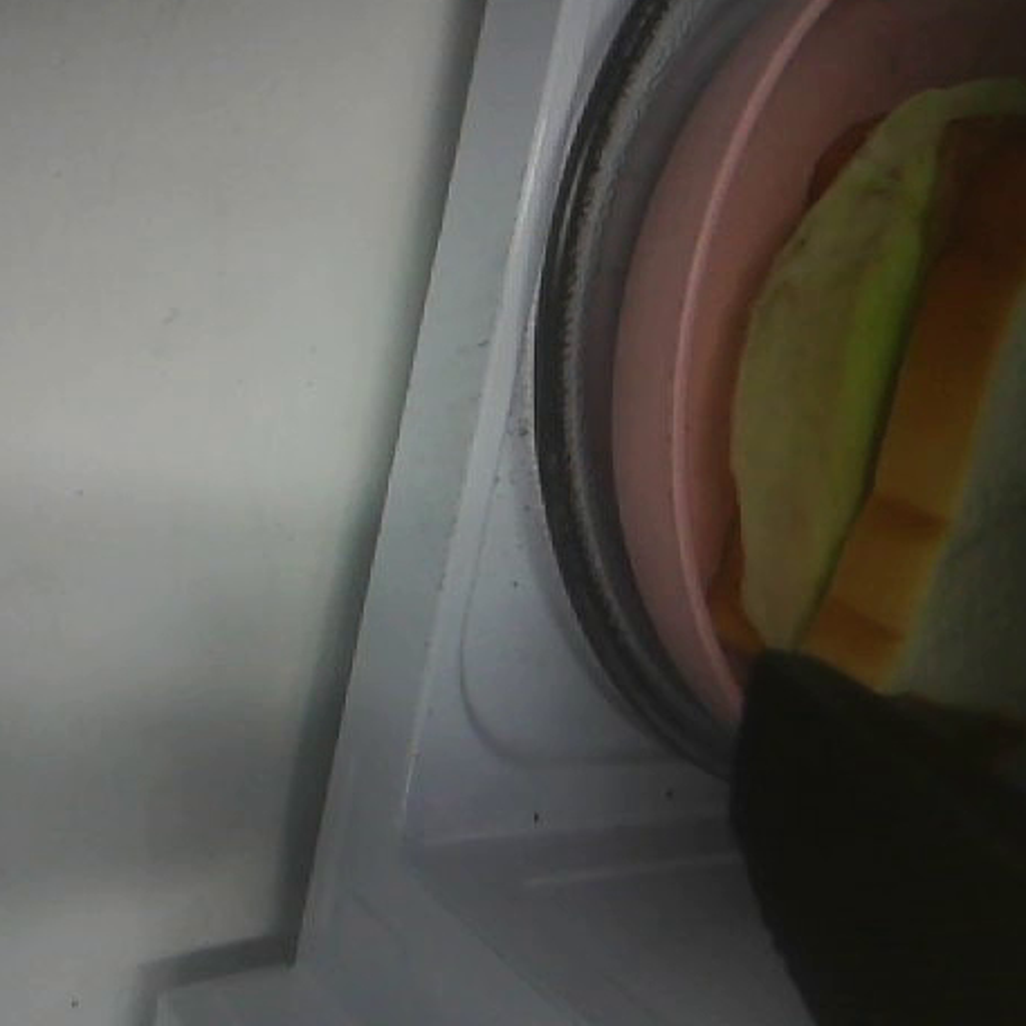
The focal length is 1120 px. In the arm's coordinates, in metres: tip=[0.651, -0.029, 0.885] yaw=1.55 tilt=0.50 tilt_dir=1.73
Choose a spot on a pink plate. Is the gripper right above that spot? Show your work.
Pink plate: at (887, 25)
Going straight down, the gripper lands at: (24, 426)
Error right in the image ≈ 0.181 m
Error up in the image ≈ 0.085 m
Image right, in the arm's axes = (cos(yaw), sin(yaw)) = (cos(1.55), sin(1.55)) = (0.021, 1.000)
Image up, in the arm's axes = (-sin(yaw), cos(yaw)) = (-1.000, 0.021)
Move = error right × image right + error up × image up = 0.181 × (0.021, 1.000) + 0.085 × (-1.000, 0.021) = (-0.081, 0.183) m
New position = tip + move = (0.651, -0.029) + (-0.081, 0.183) = (0.570, 0.154) m
Distance to move = √((-0.081)² + 0.183²) = 0.200 m
Lined up (within 0.02 m)? 0.200 ≥ 0.02, so no
